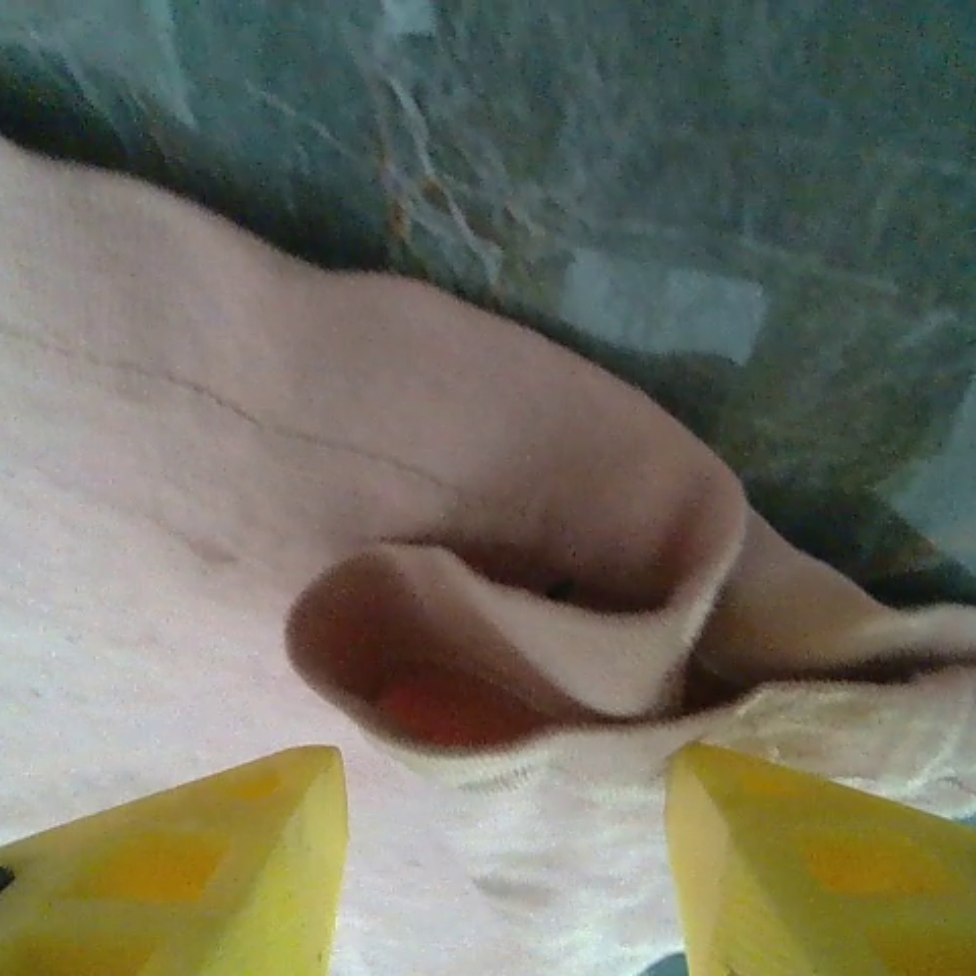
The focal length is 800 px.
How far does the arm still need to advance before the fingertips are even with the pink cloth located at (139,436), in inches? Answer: 0.4 inches
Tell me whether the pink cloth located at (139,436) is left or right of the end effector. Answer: left
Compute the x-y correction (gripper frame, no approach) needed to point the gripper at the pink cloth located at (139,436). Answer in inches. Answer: 1.5 inches left, 1.6 inches up
